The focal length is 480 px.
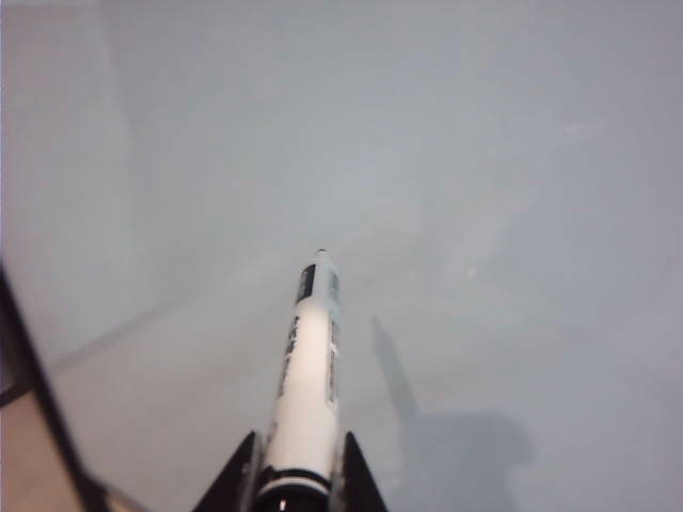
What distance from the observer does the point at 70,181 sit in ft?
1.590

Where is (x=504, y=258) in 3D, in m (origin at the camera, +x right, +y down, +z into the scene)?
(0.087, 0.002, 0.271)

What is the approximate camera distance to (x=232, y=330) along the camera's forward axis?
1.426 ft

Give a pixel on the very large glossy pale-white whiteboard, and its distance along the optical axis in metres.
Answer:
(448,160), 0.270 metres

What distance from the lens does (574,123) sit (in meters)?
0.234

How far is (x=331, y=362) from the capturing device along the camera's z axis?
0.129 metres

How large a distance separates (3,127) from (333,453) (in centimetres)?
57.8

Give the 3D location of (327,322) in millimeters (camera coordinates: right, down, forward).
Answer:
(-6, 20, 145)

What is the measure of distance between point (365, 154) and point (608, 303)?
0.156m

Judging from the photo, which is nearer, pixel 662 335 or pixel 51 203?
pixel 662 335

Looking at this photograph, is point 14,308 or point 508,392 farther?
point 14,308

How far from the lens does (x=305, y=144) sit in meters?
0.315

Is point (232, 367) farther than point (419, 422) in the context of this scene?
Yes

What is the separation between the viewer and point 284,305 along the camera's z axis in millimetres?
385

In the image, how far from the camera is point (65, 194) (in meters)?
0.498

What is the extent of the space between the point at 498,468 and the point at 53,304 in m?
0.555

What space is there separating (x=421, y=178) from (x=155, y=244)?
0.916ft

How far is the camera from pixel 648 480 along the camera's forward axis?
0.922 ft
